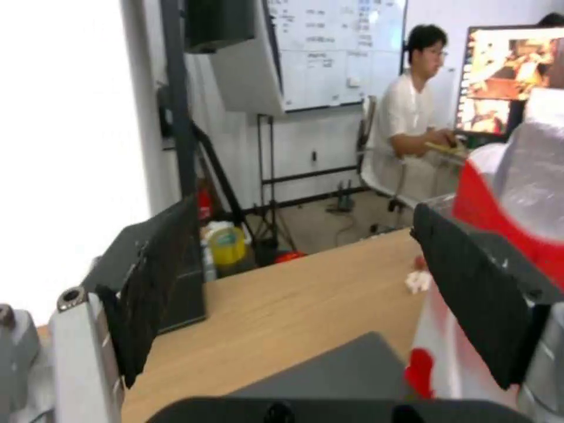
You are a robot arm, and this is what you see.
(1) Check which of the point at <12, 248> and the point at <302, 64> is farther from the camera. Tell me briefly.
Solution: I'd go with the point at <302, 64>.
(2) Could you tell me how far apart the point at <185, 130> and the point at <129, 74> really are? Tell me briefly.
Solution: I'd say 17.2 cm.
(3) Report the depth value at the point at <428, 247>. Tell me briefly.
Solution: Somewhere near 11.6 cm.
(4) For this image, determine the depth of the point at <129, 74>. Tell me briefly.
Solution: I'd say 53.4 cm.
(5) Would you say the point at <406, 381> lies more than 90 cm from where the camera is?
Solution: no
